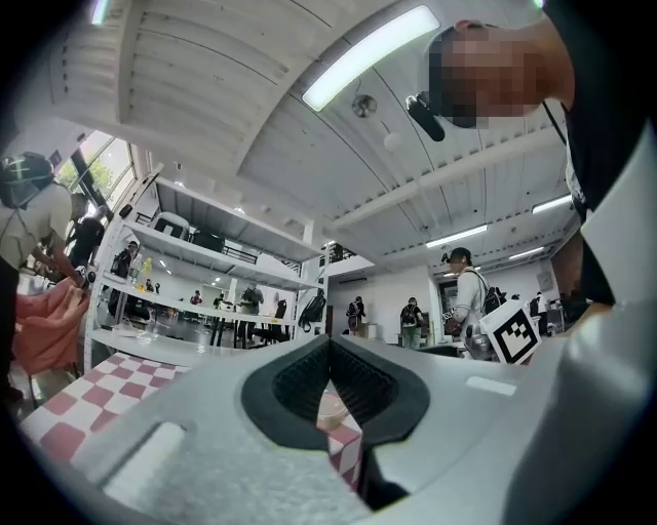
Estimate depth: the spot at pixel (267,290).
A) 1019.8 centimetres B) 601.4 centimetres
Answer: B)
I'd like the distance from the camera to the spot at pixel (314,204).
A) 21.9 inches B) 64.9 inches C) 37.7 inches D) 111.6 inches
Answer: D)
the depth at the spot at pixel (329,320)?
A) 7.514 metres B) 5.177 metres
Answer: B)
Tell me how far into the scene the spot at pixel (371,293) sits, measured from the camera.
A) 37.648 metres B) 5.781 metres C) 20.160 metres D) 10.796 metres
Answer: B)
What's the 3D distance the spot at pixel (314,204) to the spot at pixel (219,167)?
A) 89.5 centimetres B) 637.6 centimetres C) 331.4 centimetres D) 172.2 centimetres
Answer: D)
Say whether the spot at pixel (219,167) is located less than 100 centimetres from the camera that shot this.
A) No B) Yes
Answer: A)
